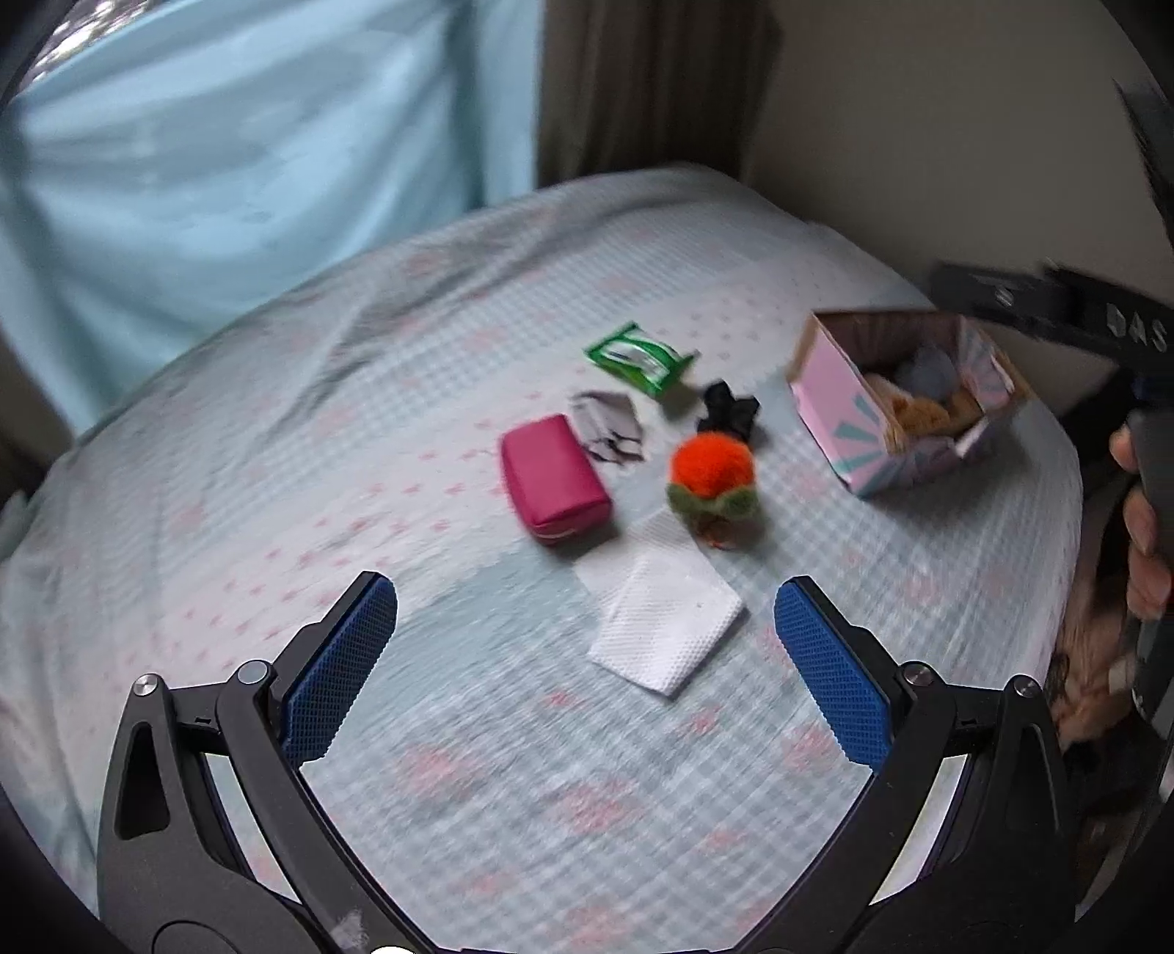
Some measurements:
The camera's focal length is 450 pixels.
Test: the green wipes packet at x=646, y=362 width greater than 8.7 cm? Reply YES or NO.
NO

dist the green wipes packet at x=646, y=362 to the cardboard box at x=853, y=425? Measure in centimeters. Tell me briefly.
That's roughly 21.9 cm.

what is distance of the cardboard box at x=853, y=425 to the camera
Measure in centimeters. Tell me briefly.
Roughly 38.6 cm from the viewpoint.

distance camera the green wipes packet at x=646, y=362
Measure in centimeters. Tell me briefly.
Depth: 45.0 cm.

